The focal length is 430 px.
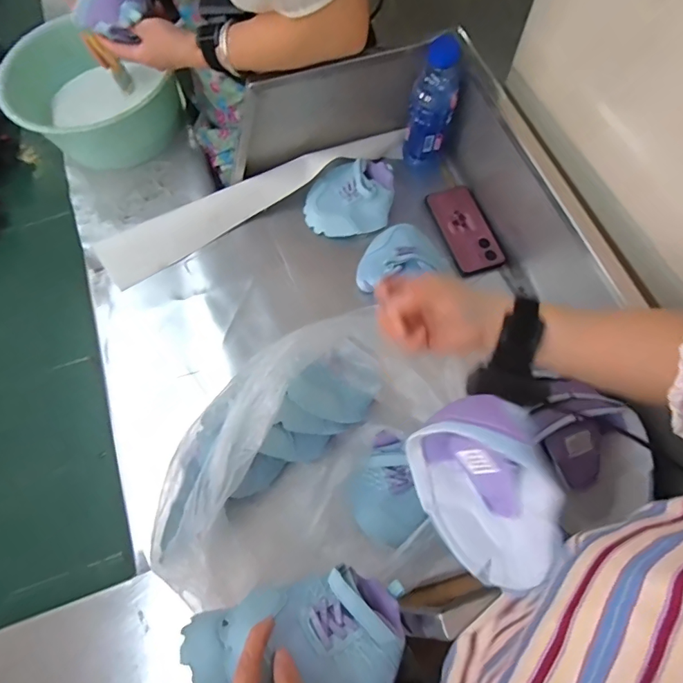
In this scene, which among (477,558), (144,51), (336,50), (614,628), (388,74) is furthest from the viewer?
(388,74)

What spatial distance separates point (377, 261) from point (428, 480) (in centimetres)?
37.0

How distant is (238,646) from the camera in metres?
0.364

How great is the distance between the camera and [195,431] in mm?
487

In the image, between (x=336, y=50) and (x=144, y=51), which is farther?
(x=144, y=51)

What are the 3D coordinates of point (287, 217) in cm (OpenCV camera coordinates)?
(-9.2, -21.4, 74.9)

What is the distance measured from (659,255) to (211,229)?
0.630 m

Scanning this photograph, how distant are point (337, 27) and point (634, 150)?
1.232 ft

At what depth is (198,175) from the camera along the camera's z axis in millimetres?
807

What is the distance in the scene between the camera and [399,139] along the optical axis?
767mm

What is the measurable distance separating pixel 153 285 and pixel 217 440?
0.363 metres

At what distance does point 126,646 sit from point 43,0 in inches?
54.59

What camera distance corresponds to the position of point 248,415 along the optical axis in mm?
455

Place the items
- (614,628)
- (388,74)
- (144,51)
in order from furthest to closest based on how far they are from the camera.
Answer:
(388,74), (144,51), (614,628)

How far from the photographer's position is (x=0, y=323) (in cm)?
71.4

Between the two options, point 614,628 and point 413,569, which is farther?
point 413,569

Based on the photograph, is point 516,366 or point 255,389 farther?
point 255,389

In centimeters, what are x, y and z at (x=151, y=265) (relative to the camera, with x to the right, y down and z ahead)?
(-31.5, -12.7, 72.1)

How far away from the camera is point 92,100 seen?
0.854 m

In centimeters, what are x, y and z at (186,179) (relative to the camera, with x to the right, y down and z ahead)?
(-28.6, -29.9, 79.9)

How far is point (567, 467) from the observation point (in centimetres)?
49.9

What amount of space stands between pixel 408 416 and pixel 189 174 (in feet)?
1.990

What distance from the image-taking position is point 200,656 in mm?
354
